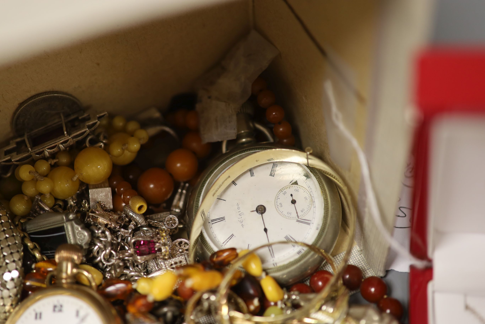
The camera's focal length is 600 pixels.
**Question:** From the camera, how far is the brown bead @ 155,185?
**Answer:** Roughly 25 cm.

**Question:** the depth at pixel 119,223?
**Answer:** Roughly 24 cm.

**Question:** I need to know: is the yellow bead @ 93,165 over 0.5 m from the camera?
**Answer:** No.

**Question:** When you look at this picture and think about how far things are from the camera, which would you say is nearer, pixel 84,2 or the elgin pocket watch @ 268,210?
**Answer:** Pixel 84,2.

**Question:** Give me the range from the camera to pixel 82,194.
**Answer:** Roughly 25 cm.

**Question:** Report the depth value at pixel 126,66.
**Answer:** Roughly 25 cm.

